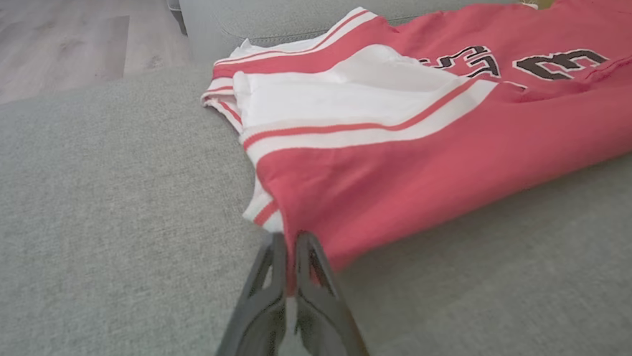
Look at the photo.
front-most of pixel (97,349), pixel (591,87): pixel (97,349)
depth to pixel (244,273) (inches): 5.1
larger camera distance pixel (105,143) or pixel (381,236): pixel (105,143)
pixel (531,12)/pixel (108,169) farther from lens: pixel (531,12)
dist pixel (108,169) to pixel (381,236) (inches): 5.9
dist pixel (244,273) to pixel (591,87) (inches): 9.2
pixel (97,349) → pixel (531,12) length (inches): 16.2
